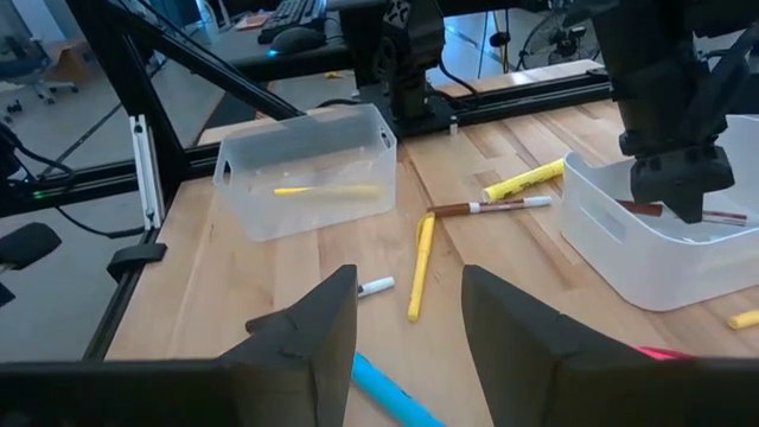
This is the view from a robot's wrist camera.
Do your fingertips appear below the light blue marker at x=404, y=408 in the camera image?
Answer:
no
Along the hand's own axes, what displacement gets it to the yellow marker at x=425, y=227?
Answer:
1.6 inches right, 3.9 inches down, 11.0 inches forward
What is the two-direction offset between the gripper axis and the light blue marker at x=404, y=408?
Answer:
0.3 inches right, 6.0 inches down
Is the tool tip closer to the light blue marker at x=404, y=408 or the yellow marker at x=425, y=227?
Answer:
the light blue marker
